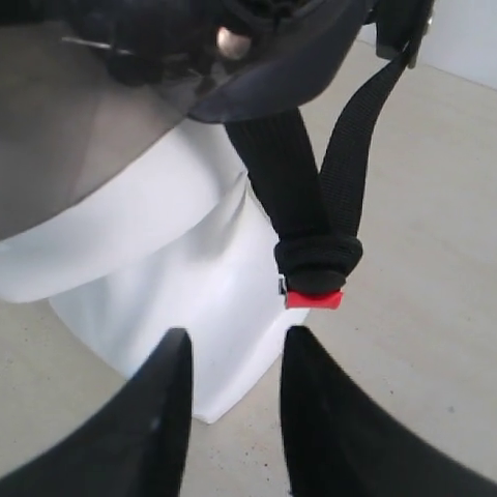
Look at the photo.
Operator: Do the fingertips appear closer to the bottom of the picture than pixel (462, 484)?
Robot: no
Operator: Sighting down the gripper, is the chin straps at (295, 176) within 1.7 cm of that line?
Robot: no
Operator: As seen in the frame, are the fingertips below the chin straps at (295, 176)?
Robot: yes
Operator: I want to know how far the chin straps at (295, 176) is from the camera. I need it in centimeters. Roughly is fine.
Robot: 16
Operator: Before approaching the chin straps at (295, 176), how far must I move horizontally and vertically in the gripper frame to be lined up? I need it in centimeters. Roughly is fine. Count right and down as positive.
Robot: 2, -3
